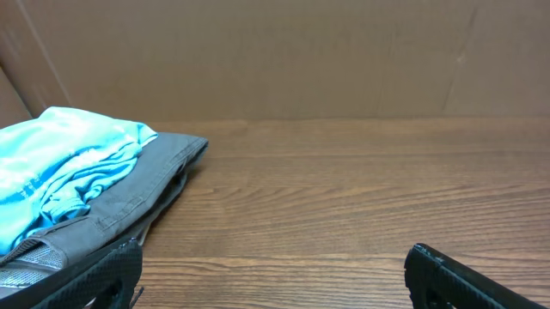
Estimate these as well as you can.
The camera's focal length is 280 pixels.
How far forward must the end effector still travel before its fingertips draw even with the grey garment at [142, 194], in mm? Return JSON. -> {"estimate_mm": 181}
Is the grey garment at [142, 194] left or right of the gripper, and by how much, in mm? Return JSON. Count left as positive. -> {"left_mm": 145}
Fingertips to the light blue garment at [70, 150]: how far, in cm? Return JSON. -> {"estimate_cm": 31.7}
